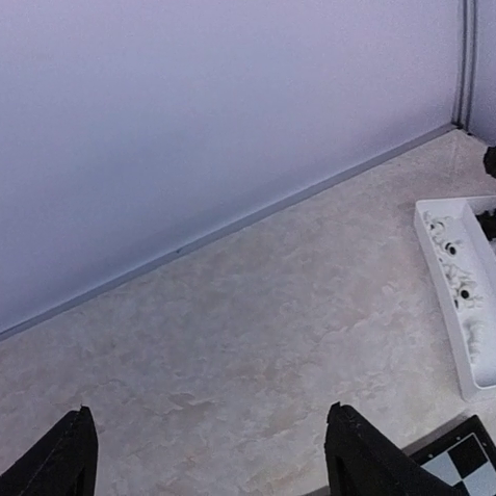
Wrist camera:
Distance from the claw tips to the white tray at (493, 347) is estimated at 0.372 meters.
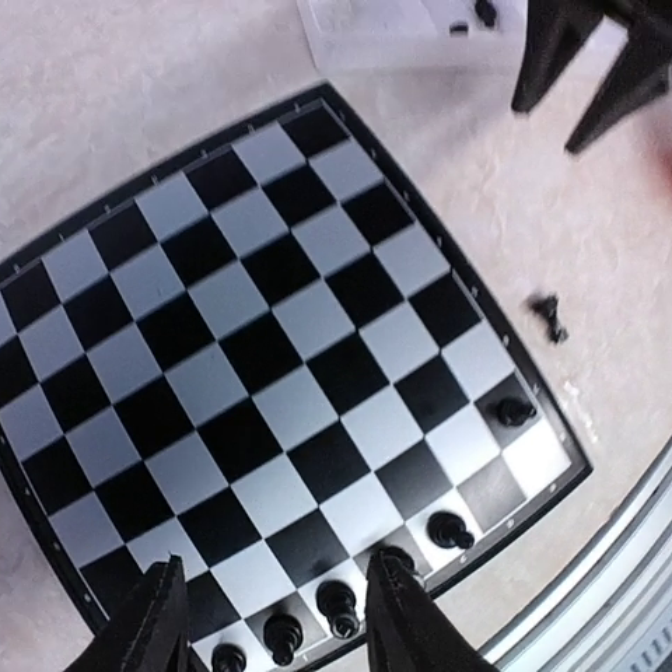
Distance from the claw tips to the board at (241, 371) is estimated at 0.156 meters.
